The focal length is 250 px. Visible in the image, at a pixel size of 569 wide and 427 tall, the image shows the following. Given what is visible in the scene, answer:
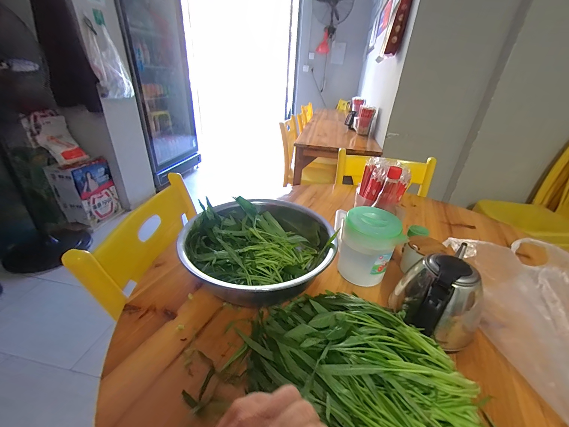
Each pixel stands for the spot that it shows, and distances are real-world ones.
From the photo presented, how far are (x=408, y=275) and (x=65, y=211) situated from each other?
1817 mm

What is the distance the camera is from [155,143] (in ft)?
5.949

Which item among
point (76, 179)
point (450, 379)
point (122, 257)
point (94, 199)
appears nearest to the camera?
point (450, 379)

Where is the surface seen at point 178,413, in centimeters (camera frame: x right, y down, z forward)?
(-13.6, 25.6, 31.5)

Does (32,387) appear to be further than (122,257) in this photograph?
Yes

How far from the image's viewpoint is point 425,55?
4.003 feet

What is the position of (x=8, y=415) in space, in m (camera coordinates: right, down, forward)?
(-0.979, 0.715, 0.873)

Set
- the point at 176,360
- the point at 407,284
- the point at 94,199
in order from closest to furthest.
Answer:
the point at 176,360 → the point at 407,284 → the point at 94,199

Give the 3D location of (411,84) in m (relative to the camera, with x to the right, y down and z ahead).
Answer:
(0.675, -0.684, 1.308)

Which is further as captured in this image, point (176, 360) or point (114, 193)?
point (114, 193)

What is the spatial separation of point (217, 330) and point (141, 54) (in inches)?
74.08

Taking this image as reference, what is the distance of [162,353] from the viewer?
15.08 inches

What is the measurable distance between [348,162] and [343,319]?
0.829m

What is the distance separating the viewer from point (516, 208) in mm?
1464

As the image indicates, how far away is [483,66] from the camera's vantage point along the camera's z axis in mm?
1199

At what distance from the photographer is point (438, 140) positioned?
1.439m

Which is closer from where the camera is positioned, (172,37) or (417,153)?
(417,153)

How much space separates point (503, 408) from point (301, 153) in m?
1.340

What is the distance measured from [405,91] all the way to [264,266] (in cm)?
131.4

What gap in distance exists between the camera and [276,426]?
7.43 inches

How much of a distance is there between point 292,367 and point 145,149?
1.839 m

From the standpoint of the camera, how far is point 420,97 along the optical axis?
1.344 metres

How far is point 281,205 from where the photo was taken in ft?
2.077
